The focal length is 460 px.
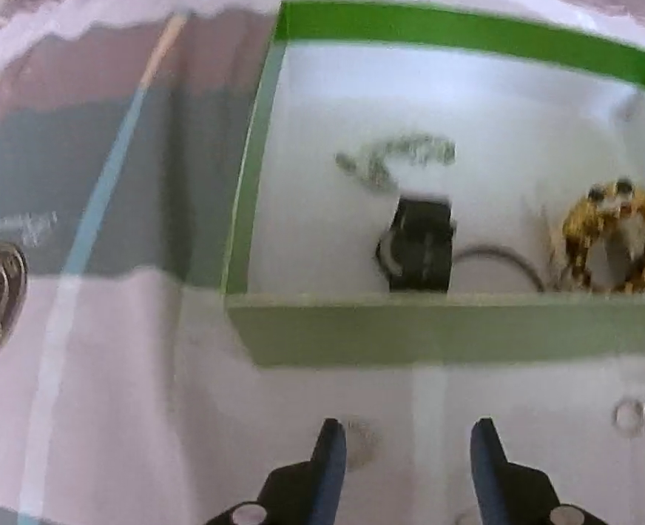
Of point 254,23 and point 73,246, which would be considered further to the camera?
point 254,23

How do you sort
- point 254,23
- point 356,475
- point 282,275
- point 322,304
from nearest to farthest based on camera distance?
point 322,304 → point 356,475 → point 282,275 → point 254,23

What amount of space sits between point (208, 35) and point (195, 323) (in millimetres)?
265

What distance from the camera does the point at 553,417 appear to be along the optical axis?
19.1 centimetres

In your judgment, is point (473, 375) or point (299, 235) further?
point (299, 235)

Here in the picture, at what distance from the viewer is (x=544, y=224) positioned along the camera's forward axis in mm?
248

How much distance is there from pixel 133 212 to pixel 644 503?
1.070 feet

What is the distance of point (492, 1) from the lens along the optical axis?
0.392m

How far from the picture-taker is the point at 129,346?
21.5 centimetres

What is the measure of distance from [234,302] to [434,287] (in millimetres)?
74

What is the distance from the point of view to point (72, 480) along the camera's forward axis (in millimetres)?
182

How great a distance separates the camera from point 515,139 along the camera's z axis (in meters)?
0.284

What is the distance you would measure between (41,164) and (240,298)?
249 millimetres

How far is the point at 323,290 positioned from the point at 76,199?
0.179m

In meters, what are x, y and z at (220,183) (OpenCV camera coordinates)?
(-0.062, -0.048, 0.268)

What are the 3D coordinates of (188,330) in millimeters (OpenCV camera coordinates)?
(-67, 32, 218)

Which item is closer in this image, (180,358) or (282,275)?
(180,358)

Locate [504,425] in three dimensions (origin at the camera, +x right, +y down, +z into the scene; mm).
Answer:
(84, 76, 191)

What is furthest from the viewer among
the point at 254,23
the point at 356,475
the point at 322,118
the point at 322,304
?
the point at 254,23

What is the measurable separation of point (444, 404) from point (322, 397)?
0.186ft

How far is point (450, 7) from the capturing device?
0.249 metres

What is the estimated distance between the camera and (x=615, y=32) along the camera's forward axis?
1.264 feet

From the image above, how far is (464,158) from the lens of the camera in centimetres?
27.5
